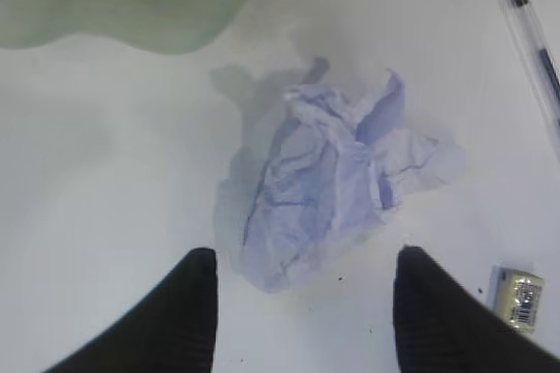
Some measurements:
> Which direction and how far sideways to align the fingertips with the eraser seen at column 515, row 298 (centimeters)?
12 cm right
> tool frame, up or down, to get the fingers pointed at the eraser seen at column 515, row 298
down
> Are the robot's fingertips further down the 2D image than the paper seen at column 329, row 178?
yes
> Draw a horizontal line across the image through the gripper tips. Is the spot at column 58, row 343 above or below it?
below
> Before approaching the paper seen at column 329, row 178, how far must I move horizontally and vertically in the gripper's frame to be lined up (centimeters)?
1 cm right, 2 cm down
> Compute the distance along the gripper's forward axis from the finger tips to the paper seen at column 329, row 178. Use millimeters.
109 mm
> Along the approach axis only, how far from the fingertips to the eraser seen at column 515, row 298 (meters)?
0.14 m
